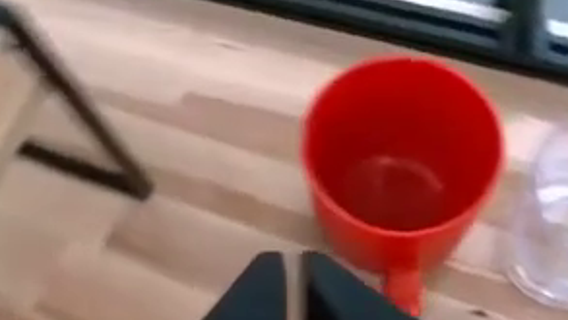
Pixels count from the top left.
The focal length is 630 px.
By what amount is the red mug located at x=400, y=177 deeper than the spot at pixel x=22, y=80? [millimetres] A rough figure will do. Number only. 117
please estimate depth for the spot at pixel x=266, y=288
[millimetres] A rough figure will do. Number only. 88
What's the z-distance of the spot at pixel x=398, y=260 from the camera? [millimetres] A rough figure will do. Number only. 299
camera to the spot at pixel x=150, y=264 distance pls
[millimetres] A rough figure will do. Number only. 360
